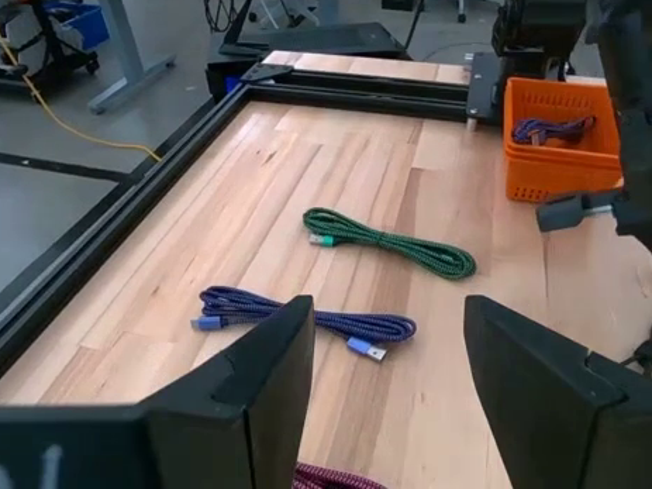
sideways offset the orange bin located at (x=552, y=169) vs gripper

To line the gripper up with the orange bin, it needs to move 17.8 centimeters to the right.

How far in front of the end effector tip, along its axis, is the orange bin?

Depth-wise, along the approach, the orange bin lies in front of the fingers by 32.9 centimeters.

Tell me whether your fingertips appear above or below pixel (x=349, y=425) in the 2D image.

In the 2D image, the fingertips are above pixel (x=349, y=425).

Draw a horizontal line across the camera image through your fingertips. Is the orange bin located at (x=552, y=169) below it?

No.

